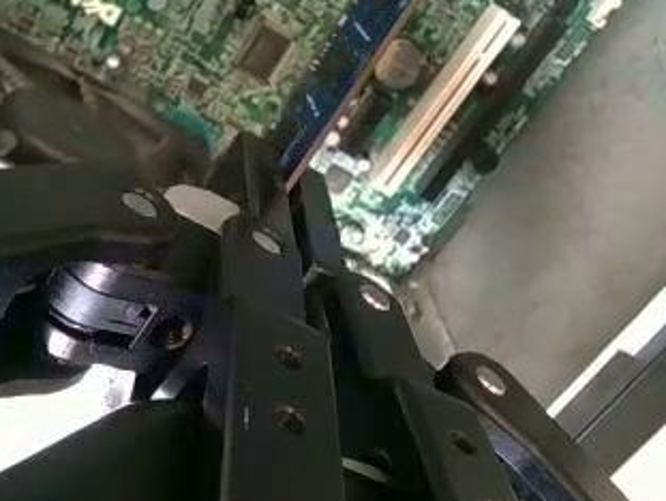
Which is the more faraway one, pixel (217, 322) or pixel (519, 309)? -> Pixel (519, 309).
Compute the depth of pixel (551, 165) in camera coordinates. -> Approx. 344 millimetres.
Find the distance between pixel (523, 67) and the camera. -> Approx. 348 millimetres.
delta depth pixel (519, 114) vs pixel (54, 84)? -> Approx. 105 millimetres.
camera to pixel (50, 131) distance pls -> Approx. 229 millimetres.
